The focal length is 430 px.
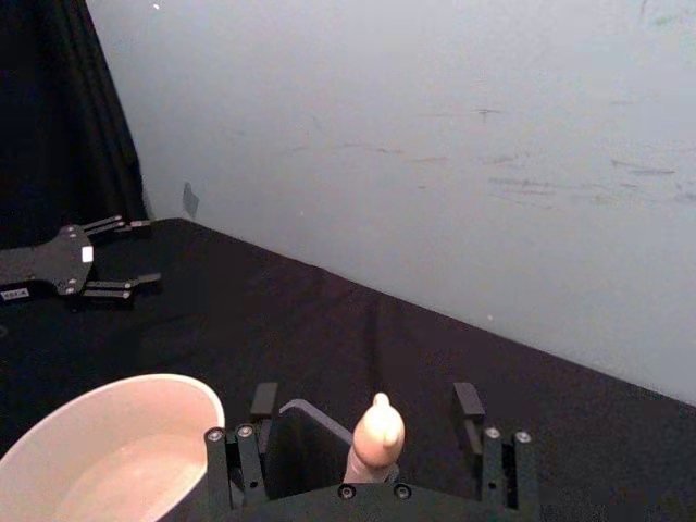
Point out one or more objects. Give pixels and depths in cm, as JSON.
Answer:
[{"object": "spoon", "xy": [376, 432], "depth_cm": 14.4}, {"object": "cup", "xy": [110, 448], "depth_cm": 30.3}]

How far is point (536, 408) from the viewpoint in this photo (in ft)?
1.15

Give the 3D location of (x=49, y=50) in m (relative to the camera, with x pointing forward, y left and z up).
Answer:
(0.828, 0.578, 0.411)

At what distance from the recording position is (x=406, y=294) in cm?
52.2

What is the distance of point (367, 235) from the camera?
1.752 feet

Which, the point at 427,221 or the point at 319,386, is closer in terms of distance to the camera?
the point at 319,386

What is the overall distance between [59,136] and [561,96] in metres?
0.94

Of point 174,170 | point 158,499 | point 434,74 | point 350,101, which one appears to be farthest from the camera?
point 174,170

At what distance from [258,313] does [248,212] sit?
243mm

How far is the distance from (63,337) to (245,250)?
27.8 cm

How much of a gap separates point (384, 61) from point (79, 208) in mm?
812

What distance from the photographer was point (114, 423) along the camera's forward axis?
0.30 meters

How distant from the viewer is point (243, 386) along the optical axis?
0.41 metres

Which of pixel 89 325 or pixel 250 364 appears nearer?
pixel 250 364

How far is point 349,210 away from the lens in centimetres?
53.8

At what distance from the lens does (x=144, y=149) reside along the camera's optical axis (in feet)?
2.95

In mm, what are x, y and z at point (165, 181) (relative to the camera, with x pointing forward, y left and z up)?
(886, 374, 167)

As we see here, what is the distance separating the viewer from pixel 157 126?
0.82m
